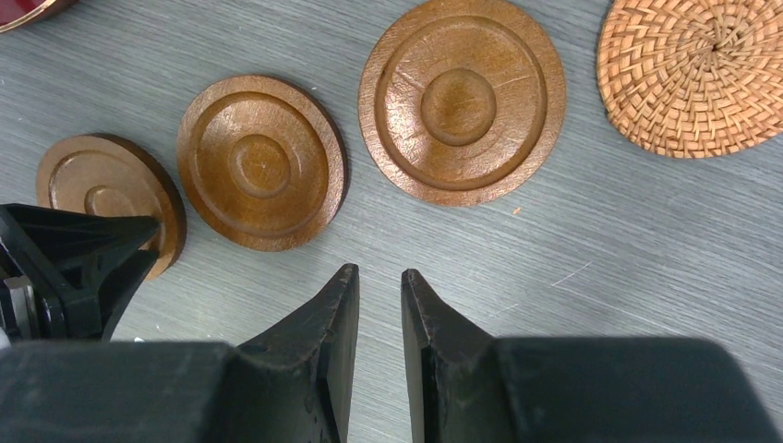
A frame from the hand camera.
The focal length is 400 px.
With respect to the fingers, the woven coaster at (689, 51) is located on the right.
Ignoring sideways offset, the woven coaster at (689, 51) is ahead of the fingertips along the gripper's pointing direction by 4.1 in.
